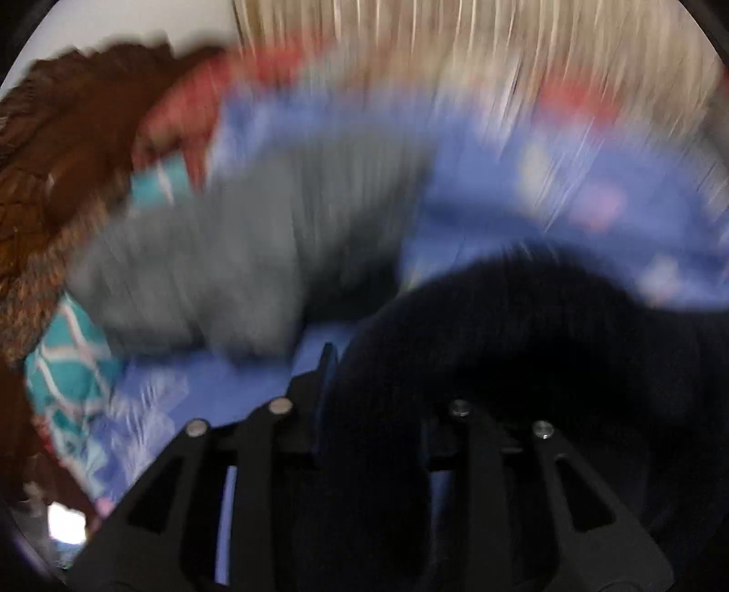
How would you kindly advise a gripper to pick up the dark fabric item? Pinch a fold and lift gently.
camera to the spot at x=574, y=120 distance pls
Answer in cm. 37.7
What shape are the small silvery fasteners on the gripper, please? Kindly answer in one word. Round
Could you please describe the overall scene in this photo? The blurry photo shows a blue patterned sheet with a grey cloth item and a dark, soft-looking fabric item on it. There is carved brown wood on the left and a pale, vertically ribbed surface along the top. The black jaws of a gripper reach in from the bottom edge.
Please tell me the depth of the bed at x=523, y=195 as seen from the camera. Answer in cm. 36.6
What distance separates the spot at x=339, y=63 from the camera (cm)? 47.0
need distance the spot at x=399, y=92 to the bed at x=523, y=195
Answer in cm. 28.6
